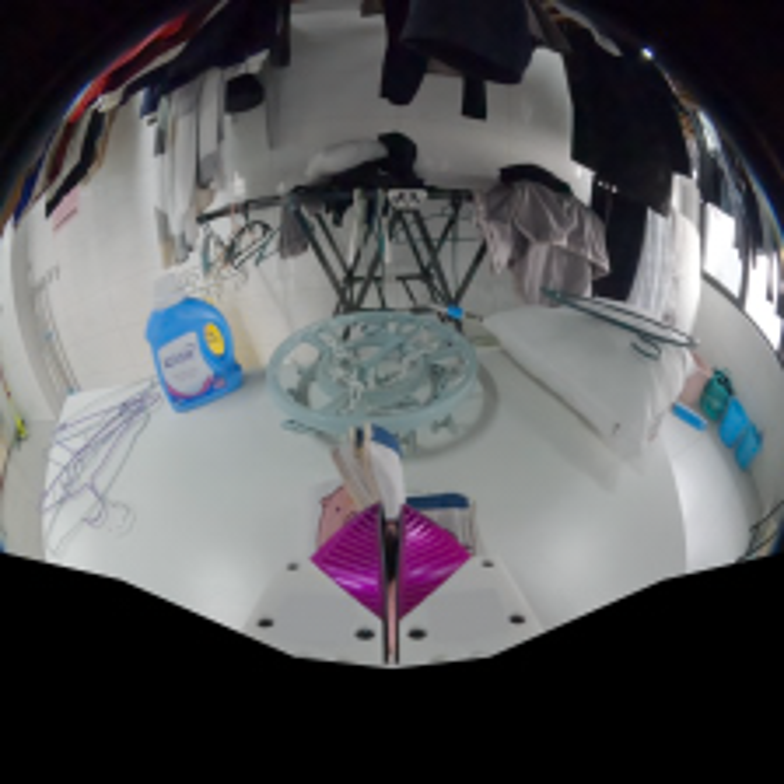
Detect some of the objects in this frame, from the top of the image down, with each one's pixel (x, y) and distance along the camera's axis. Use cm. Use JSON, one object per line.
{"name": "white pillow", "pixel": [334, 159], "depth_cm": 88.0}
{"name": "black garment", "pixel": [533, 173], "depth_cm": 88.7}
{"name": "black garment", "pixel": [624, 218], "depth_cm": 84.0}
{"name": "gray garment", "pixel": [544, 236], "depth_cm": 83.3}
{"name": "gray garment", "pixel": [292, 236], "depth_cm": 103.7}
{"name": "black folding rack", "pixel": [351, 285], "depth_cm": 135.1}
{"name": "blue detergent bottle", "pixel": [190, 341], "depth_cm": 40.2}
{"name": "white pillow", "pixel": [589, 362], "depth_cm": 38.0}

